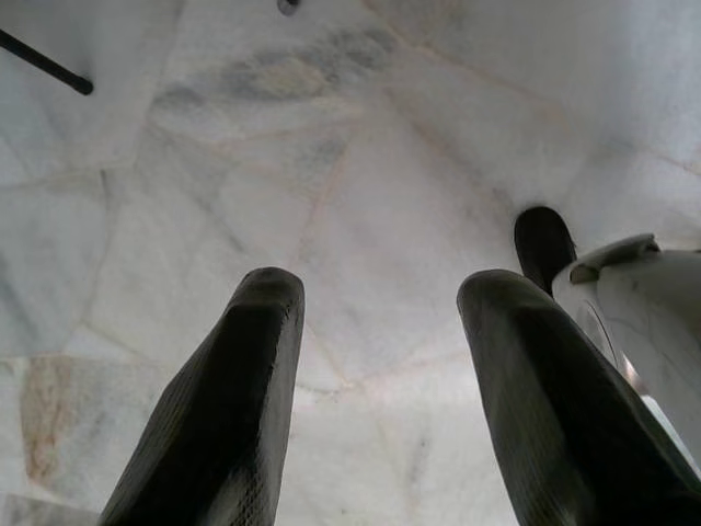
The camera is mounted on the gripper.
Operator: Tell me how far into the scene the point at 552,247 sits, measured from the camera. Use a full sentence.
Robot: Seen from the camera, the point at 552,247 lies at a depth of 57.4 centimetres.
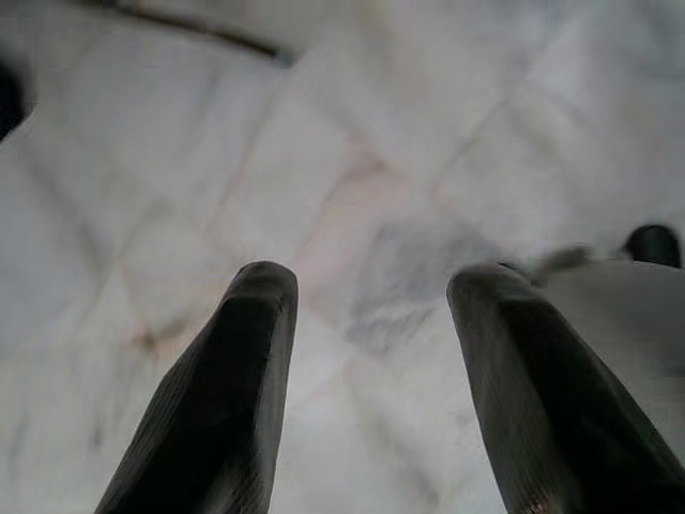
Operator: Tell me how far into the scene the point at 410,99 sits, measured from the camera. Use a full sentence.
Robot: Seen from the camera, the point at 410,99 lies at a depth of 61.7 centimetres.
